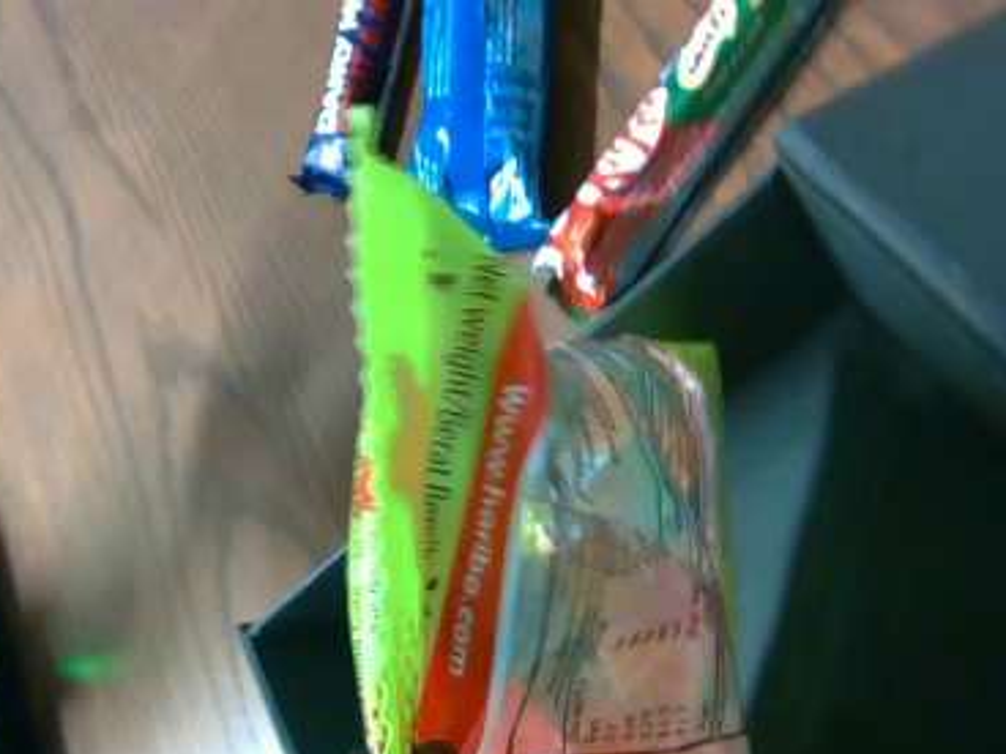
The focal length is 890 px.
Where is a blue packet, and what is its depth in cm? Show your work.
Position in the image: (509, 105)
Endpoints: (420, 123), (545, 126)
Apparent size = sqrt((545 - 420)**2 + (126 - 123)**2) = 125 px
Physical size ~ 4.2 cm
Distance = focal length * physical size / apparent size = 890 * 4.2 / 125 = 29.9 cm
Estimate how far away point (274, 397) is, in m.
0.379
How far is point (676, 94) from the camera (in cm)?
25.4
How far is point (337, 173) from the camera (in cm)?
35.0
